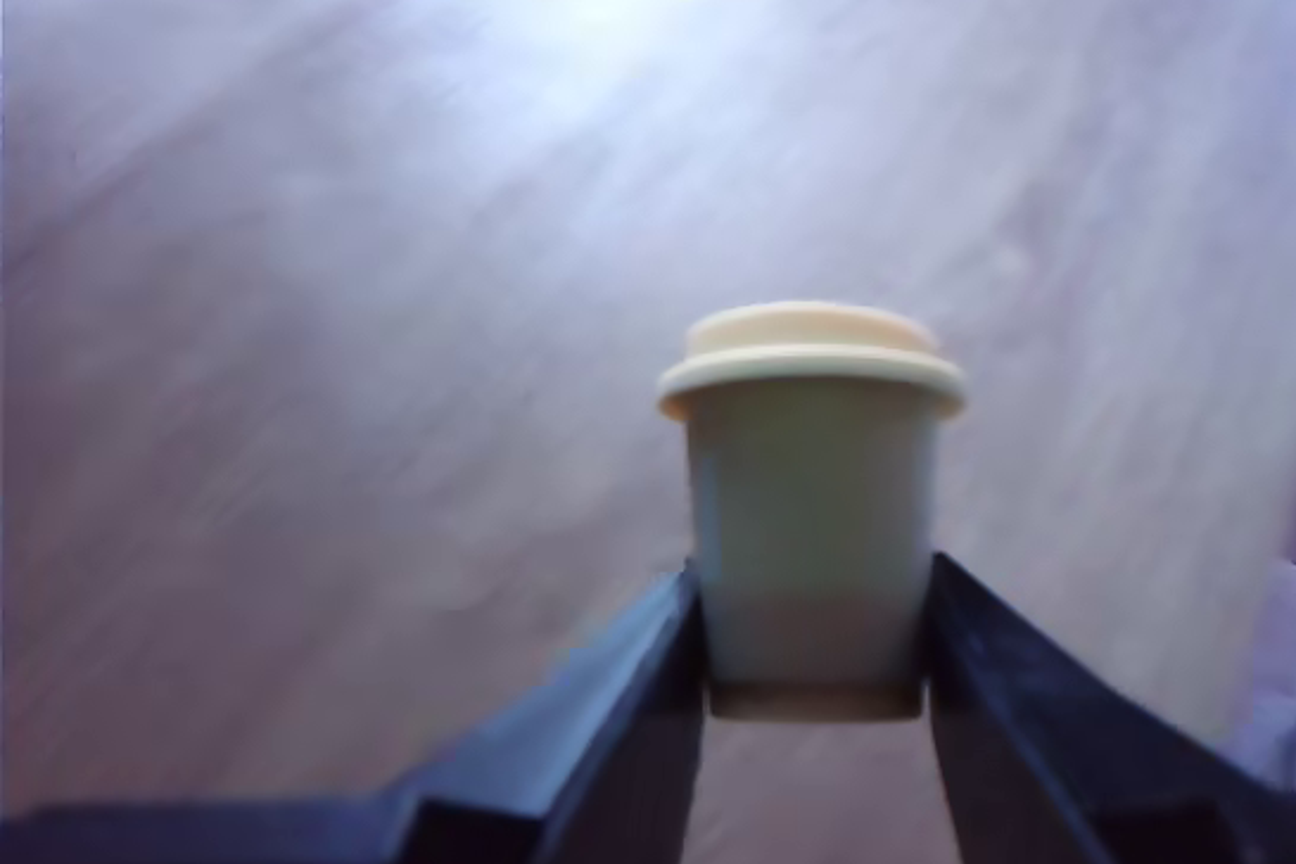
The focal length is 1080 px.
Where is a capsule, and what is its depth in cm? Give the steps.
Location: (812, 499)
Edges: (811, 302), (811, 720)
Apparent size = 720 − 302 = 418 px
Physical size ≈ 4.4 cm
Depth = focal length × physical size / apparent size = 1080 × 4.4 / 418 = 11.4 cm
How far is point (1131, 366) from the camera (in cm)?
27.6
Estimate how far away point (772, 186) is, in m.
0.320
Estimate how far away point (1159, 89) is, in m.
0.348
